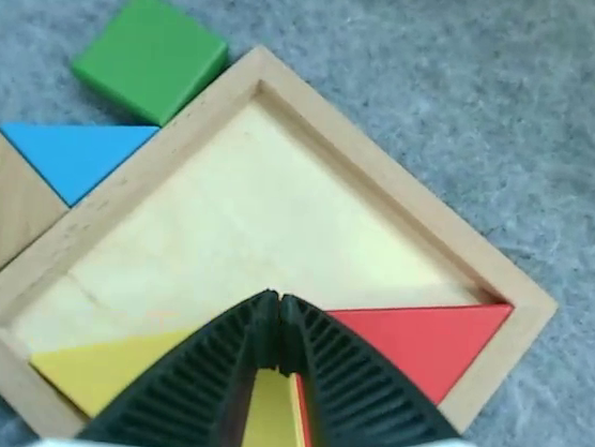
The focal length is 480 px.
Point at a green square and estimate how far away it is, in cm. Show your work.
Pixel: (148, 56)
Edge pixels: (113, 102), (192, 18)
Apparent span = sqrt((192 - 113)^2 + (102 - 18)^2) = 115 px
Physical span: about 3.6 cm
Distance = focal length * physical span / apparent span = 480 * 3.6 / 115 = 15.0 cm
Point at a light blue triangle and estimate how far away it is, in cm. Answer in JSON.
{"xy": [77, 154], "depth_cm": 13.8}
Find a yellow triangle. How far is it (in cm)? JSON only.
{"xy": [105, 369], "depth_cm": 12.4}
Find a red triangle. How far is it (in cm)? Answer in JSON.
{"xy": [420, 344], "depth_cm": 13.1}
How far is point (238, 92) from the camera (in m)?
0.14
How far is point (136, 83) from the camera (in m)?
0.14
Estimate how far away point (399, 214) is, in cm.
14.5
